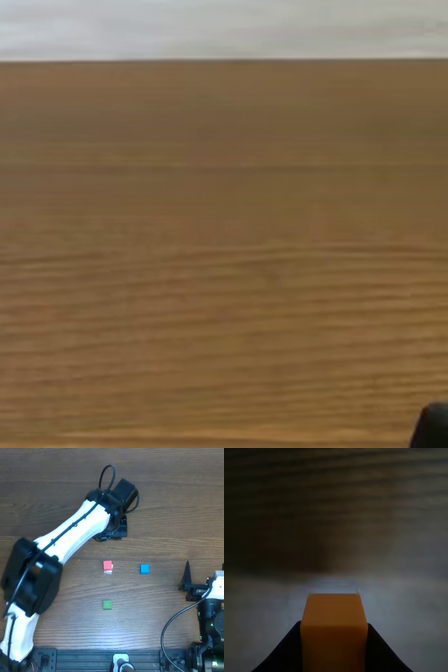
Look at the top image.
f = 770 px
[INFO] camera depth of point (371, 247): 46 cm
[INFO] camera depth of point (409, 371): 38 cm
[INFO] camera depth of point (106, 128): 53 cm
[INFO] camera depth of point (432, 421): 10 cm
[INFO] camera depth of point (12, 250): 41 cm
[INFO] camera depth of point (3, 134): 51 cm
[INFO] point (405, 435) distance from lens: 34 cm
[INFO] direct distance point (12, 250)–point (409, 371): 20 cm
